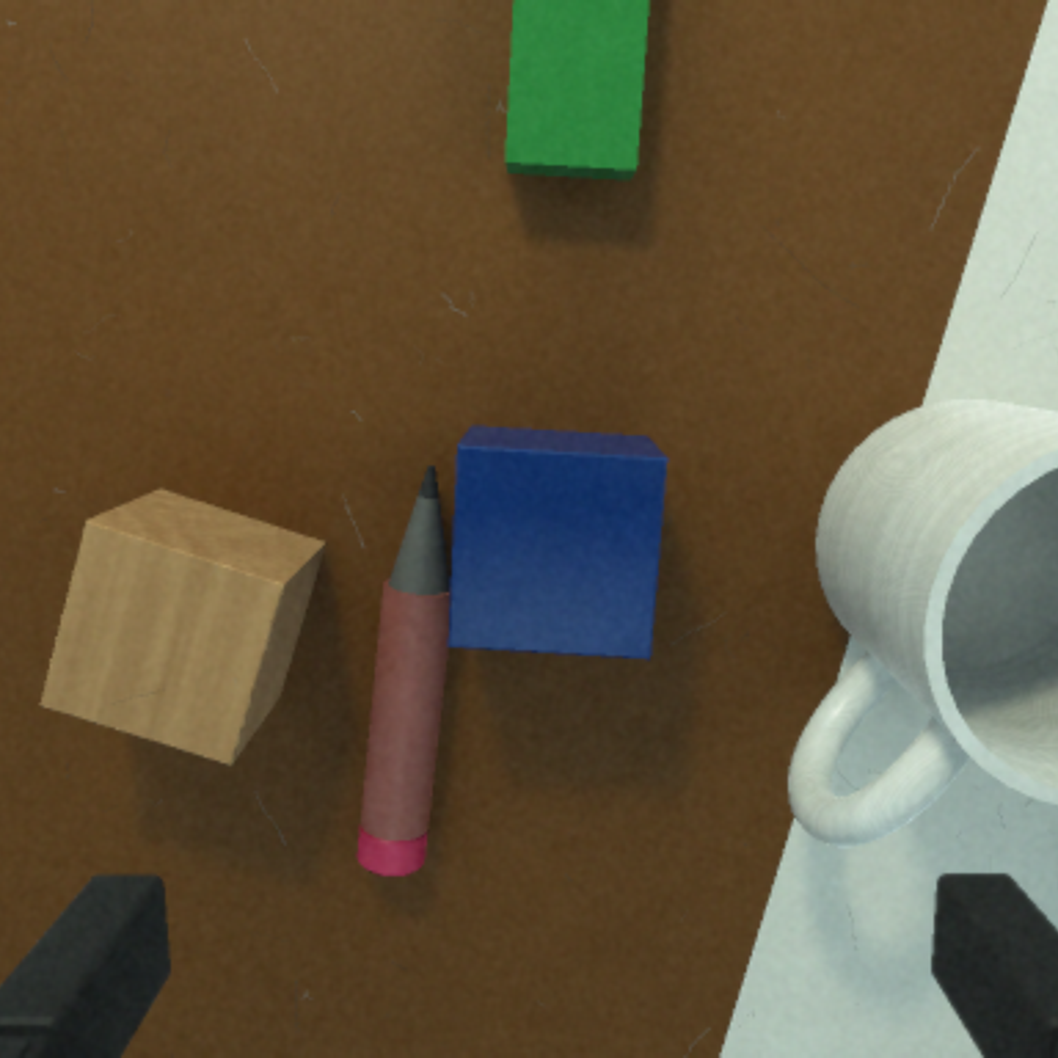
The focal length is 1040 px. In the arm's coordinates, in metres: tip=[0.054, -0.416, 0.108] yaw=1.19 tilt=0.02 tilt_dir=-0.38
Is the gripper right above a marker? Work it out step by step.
Marker: at (406, 695)
Where the gripper would land: (546, 639)
Gap right in the picture ≈ -0.033 m
Gap up in the picture ≈ -0.022 m
Picture right, in the arm's axes = (cos(yaw), sin(yaw)) = (cos(1.19), sin(1.19)) = (0.372, 0.928)
Picture up, in the arm's axes = (-sin(yaw), cos(yaw)) = (-0.928, 0.372)
Move = gap right · picture right + gap up · picture up = -0.033 · (0.372, 0.928) + (-0.022) · (-0.928, 0.372) = (0.008, -0.039) m
Target = tip + move = (0.054, -0.416) + (0.008, -0.039) = (0.062, -0.455) m
Length of the move = √(0.008² + (-0.039)²) = 0.040 m
Lined up (within 0.02 m)? 0.040 ≥ 0.02, so no
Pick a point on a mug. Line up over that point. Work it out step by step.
Mug: at (1034, 613)
Where the gripper would land: (546, 639)
Gap right in the picture ≈ 0.121 m
Gap up in the picture ≈ -0.006 m (measured parallel to the ground, though from here the point appears above the landing spot)
Picture right, in the arm's axes = (cos(yaw), sin(yaw)) = (cos(1.19), sin(1.19)) = (0.372, 0.928)
Picture up, in the arm's axes = (-sin(yaw), cos(yaw)) = (-0.928, 0.372)
Move = gap right · picture right + gap up · picture up = 0.121 · (0.372, 0.928) + (-0.006) · (-0.928, 0.372) = (0.051, 0.110) m
Target = tip + move = (0.054, -0.416) + (0.051, 0.110) = (0.105, -0.306) m
Length of the move = √(0.051² + 0.110²) = 0.121 m
Lined up to begin with (within 0.02 m)? 0.121 ≥ 0.02, so no
